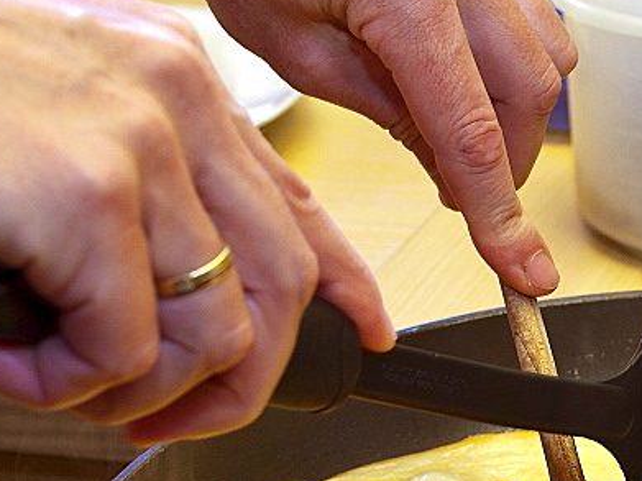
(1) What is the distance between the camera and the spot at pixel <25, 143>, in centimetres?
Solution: 44.8cm
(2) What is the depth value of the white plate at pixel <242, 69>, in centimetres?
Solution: 91.2cm
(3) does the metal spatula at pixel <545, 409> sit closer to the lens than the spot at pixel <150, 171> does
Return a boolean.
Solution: false
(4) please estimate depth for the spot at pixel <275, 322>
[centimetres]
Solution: 48.5cm
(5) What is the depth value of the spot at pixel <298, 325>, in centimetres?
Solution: 49.2cm
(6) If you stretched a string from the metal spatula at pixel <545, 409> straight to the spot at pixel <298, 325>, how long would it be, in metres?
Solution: 0.083m
